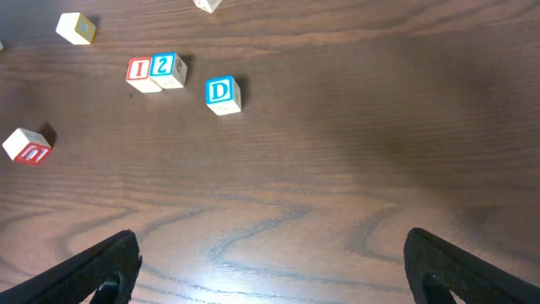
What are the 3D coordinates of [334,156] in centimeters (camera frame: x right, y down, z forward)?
(6.7, 0.6, 27.5)

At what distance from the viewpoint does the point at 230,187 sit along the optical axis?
0.29 metres

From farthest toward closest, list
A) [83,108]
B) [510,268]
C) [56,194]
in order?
[83,108] > [56,194] > [510,268]

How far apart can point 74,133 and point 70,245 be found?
0.456 ft

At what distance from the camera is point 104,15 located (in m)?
0.40

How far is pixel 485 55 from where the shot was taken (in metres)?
0.27

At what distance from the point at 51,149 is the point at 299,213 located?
0.33 meters

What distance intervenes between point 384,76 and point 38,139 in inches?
16.52

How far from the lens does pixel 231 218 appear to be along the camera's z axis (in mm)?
281

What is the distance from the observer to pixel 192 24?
358 mm

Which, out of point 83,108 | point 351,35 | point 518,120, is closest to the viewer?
point 518,120

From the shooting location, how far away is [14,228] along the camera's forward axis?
33.5 cm

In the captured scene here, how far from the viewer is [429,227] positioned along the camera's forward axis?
24.1cm

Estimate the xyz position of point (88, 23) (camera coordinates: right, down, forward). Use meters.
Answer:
(-0.251, -0.179, 0.380)

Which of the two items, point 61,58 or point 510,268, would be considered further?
point 61,58

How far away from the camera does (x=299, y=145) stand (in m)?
0.28

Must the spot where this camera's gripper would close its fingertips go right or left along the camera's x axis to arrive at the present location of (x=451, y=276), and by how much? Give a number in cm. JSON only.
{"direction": "right", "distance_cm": 4.7}

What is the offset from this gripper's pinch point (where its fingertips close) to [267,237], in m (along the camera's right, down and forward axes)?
(0.000, 0.050, 0.174)

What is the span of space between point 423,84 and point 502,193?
0.395 feet

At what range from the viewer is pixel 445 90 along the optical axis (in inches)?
10.56

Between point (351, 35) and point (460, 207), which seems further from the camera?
point (351, 35)

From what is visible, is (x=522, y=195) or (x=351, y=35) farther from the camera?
(x=351, y=35)

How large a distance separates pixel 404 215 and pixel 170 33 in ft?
1.15

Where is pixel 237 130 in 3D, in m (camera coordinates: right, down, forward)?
(-0.033, -0.023, 0.304)

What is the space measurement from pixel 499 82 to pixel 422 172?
0.12 meters

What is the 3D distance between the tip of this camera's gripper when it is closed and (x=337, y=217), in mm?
180

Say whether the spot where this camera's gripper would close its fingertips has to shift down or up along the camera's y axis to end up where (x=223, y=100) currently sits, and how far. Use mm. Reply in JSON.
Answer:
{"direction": "up", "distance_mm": 86}
